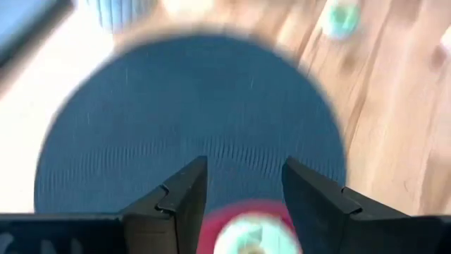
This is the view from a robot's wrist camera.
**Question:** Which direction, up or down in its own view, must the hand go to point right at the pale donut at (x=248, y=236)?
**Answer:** The gripper should go down.

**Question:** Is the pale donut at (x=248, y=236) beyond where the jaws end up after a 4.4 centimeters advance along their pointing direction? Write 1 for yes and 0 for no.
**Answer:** 1

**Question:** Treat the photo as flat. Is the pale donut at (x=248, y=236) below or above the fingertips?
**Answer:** In the photo, the pale donut at (x=248, y=236) is below the fingertips.

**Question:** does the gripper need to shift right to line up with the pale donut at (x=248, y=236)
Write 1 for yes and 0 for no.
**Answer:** 1

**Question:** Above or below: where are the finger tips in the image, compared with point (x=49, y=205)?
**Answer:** In the image, the finger tips are above point (x=49, y=205).

